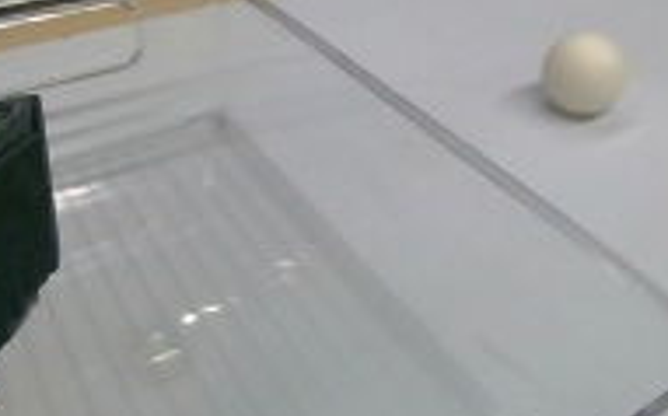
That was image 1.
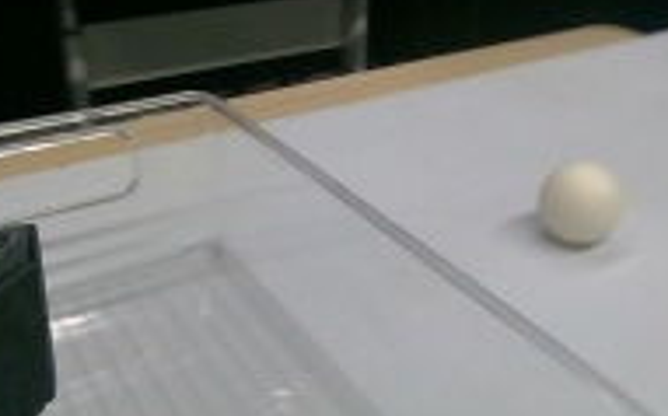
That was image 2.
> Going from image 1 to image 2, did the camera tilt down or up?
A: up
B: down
A: up
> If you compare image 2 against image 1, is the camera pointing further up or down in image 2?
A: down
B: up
B: up
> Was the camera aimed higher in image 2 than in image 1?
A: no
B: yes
B: yes
